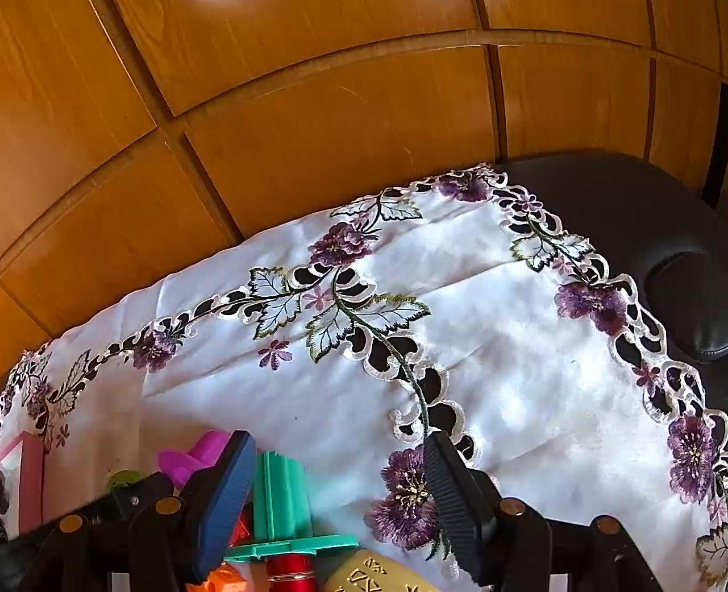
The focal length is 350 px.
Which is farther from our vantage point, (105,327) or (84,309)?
(84,309)

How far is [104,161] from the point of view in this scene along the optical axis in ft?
1.02

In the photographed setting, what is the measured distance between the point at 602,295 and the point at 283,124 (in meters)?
0.36

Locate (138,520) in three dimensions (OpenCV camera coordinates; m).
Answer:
(-0.053, 0.051, 0.057)

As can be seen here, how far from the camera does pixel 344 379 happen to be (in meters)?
0.24

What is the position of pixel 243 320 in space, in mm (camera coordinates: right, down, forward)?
(-107, 20, 297)

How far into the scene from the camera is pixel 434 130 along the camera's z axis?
1.340ft

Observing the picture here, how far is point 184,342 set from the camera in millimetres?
296

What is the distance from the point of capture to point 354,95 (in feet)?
1.18

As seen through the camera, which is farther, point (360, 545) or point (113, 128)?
point (113, 128)

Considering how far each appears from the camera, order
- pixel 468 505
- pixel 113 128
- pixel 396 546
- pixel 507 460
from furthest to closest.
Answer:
pixel 113 128
pixel 507 460
pixel 396 546
pixel 468 505

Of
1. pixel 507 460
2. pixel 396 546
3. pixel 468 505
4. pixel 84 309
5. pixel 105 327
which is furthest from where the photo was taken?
pixel 84 309

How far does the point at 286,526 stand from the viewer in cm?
14.2

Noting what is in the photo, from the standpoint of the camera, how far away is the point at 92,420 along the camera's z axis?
25.1cm

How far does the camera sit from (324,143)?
389 millimetres

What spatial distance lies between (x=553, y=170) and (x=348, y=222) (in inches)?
10.23

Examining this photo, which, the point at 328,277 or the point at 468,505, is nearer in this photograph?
the point at 468,505

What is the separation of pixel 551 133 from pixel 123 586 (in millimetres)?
705

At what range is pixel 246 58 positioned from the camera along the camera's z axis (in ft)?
0.97

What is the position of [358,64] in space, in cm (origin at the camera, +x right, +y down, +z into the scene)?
(0.0, -26.4, 33.4)

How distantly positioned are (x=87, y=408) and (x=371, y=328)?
303mm

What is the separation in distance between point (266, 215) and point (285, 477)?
345mm

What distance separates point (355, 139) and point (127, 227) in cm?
30.9
